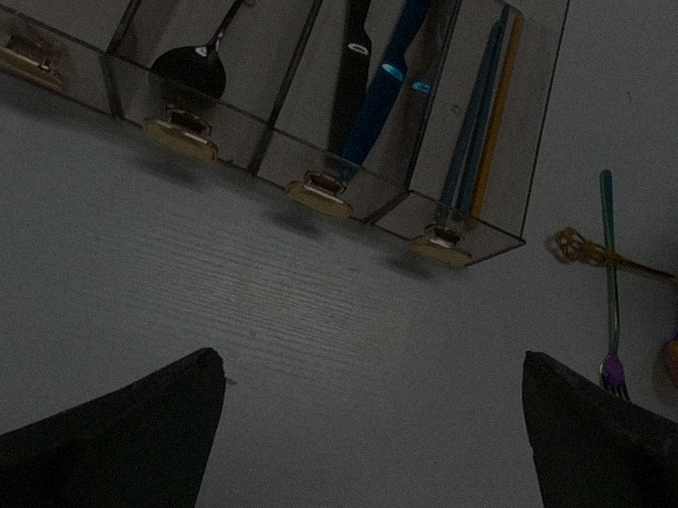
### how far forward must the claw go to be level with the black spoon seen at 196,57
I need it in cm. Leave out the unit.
22.5

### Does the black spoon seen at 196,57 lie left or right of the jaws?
left

